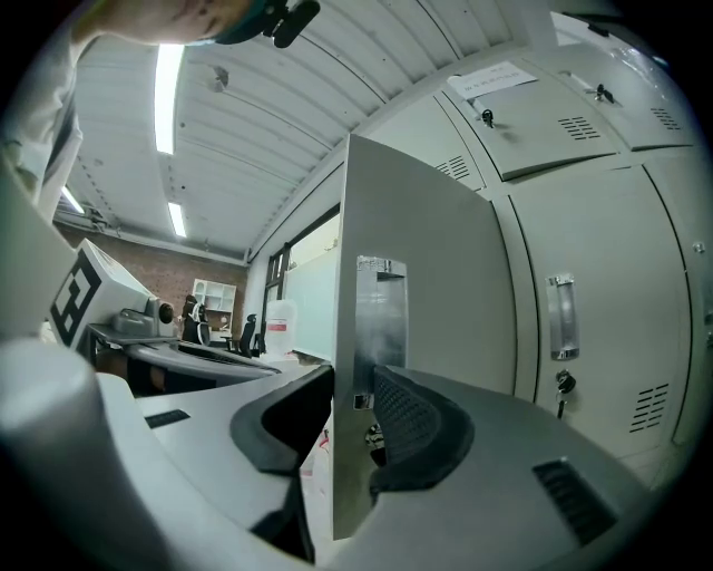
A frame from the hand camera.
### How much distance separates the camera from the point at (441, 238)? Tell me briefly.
The point at (441, 238) sits 5.3 inches from the camera.

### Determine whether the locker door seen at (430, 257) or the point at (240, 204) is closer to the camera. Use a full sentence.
For the locker door seen at (430, 257) versus the point at (240, 204), closer to the camera is the locker door seen at (430, 257).

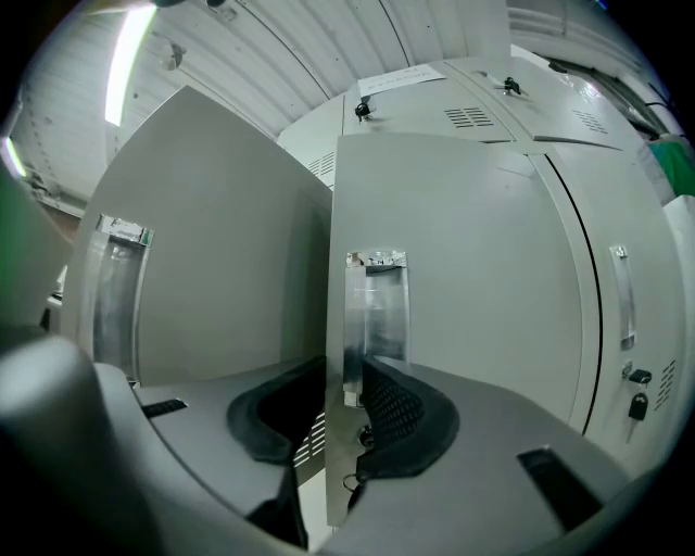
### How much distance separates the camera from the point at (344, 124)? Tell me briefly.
The point at (344, 124) sits 12.1 inches from the camera.

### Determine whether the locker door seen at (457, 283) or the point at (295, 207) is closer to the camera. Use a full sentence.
For the locker door seen at (457, 283) versus the point at (295, 207), closer to the camera is the locker door seen at (457, 283).

